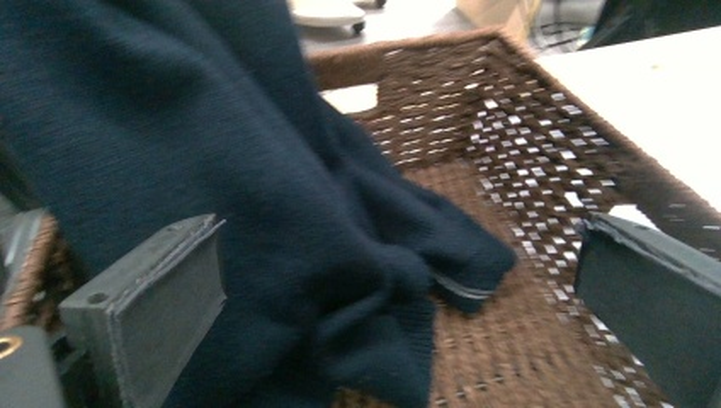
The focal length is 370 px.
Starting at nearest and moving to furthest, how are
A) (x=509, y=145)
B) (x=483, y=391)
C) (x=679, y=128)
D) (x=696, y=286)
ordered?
1. (x=696, y=286)
2. (x=483, y=391)
3. (x=509, y=145)
4. (x=679, y=128)

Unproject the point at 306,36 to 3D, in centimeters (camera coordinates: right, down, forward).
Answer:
(-26.8, -82.1, 180.2)

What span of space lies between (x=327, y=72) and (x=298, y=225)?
131 millimetres

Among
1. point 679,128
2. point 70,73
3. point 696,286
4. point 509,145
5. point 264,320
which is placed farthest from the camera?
point 679,128

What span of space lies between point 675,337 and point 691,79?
1.752ft

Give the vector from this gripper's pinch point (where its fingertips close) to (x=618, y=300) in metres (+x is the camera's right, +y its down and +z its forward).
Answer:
(0.046, 0.014, -0.034)

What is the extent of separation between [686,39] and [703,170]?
346 millimetres

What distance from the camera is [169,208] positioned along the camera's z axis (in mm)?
138

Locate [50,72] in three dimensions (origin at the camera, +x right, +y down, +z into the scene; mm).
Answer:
(-106, -45, 125)

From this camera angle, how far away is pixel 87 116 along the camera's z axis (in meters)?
0.129

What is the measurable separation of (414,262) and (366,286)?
0.119 feet

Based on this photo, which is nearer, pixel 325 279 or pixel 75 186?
pixel 75 186

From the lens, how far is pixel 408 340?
19.8 centimetres

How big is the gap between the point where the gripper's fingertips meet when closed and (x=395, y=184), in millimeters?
130

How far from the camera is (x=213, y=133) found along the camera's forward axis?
0.455 ft

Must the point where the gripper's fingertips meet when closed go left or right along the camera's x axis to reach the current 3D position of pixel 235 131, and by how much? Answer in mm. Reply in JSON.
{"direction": "left", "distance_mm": 58}

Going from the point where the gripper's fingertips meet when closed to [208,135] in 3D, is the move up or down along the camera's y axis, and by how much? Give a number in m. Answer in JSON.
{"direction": "up", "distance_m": 0.033}

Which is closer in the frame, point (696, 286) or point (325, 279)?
point (696, 286)

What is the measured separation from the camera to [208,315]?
85 millimetres

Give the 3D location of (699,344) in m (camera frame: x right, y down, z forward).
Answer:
(0.058, 0.024, 0.063)

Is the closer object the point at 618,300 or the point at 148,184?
the point at 618,300

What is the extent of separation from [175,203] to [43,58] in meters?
0.063

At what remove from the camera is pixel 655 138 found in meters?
0.369

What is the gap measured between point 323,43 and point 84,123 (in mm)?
1789

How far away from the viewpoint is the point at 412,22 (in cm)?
191.9

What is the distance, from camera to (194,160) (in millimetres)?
139

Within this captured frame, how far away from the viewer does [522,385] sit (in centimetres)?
21.3
